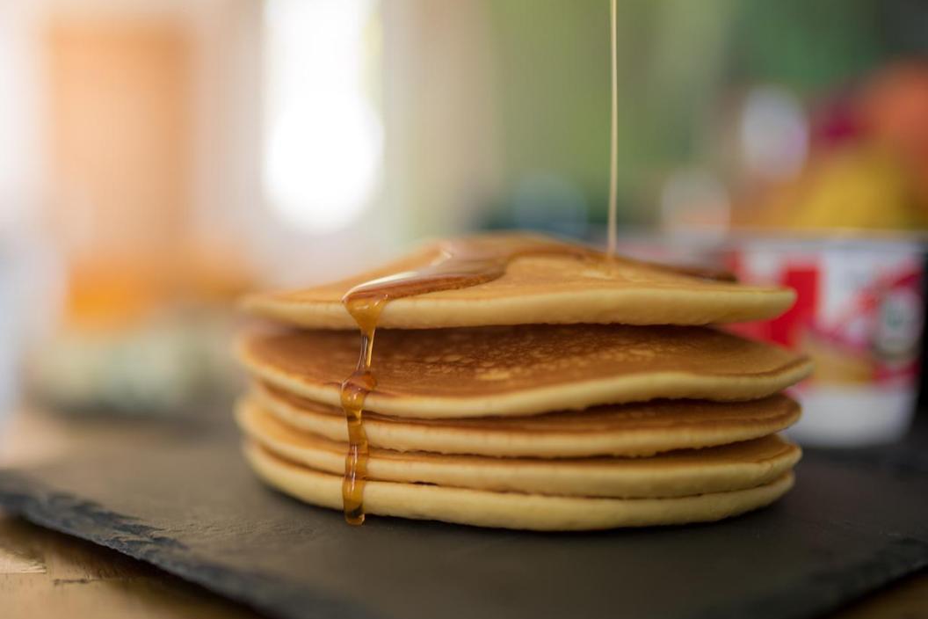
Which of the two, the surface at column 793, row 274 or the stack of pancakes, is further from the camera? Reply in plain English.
Of the two, the surface at column 793, row 274 and the stack of pancakes, the farther is the surface at column 793, row 274.

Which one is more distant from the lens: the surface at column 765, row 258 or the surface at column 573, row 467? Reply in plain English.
Between the surface at column 765, row 258 and the surface at column 573, row 467, the more distant from the lens is the surface at column 765, row 258.

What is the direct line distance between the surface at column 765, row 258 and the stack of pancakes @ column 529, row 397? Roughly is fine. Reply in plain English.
The Euclidean distance from the surface at column 765, row 258 to the stack of pancakes @ column 529, row 397 measures 7 inches.

